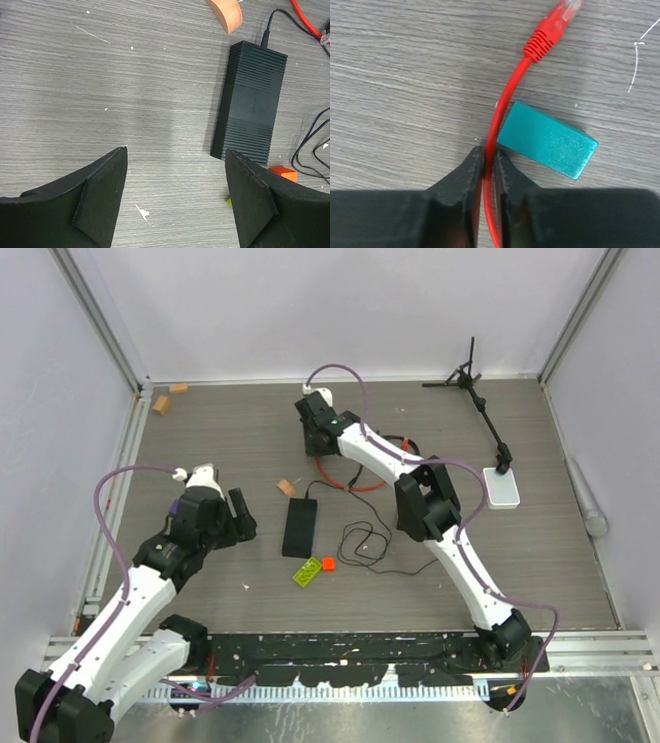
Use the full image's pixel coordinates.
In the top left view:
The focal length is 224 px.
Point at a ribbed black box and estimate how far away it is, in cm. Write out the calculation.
Pixel: (252, 101)
Edges: (222, 97), (276, 108)
Size in the image = sqrt((276 - 222)^2 + (108 - 97)^2) = 55 px
Physical size: about 6.8 cm
Depth = focal length * physical size / size in the image = 224 * 6.8 / 55 = 27.7 cm
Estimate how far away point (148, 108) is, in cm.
25.3
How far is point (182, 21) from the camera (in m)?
0.257
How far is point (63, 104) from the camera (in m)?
0.228
